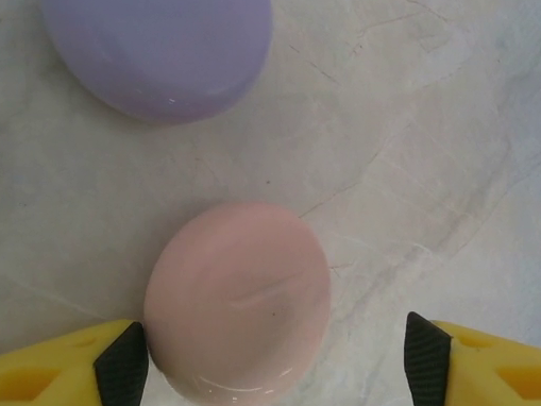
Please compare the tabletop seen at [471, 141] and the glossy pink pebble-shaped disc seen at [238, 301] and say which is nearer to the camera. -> glossy pink pebble-shaped disc
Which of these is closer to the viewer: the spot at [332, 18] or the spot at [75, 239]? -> spot at [75, 239]
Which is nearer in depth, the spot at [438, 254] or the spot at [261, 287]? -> spot at [261, 287]
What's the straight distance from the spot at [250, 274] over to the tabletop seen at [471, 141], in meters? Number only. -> 0.151
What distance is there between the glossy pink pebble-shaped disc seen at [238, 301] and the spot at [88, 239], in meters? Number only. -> 0.035
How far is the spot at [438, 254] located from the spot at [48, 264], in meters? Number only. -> 0.151
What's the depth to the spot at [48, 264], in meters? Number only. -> 0.086
